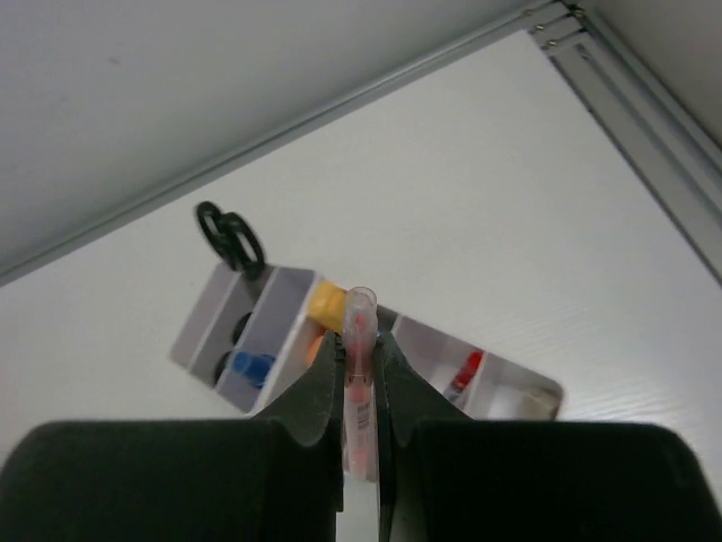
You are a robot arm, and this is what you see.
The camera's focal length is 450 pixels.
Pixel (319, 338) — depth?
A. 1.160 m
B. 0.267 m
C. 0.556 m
B
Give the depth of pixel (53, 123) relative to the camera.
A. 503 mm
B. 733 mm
A
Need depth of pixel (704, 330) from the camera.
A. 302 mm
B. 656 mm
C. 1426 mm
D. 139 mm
A
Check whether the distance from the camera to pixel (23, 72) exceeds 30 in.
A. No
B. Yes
A
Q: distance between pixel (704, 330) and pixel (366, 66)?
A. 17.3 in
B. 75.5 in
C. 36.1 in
A
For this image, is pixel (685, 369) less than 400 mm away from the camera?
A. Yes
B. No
A
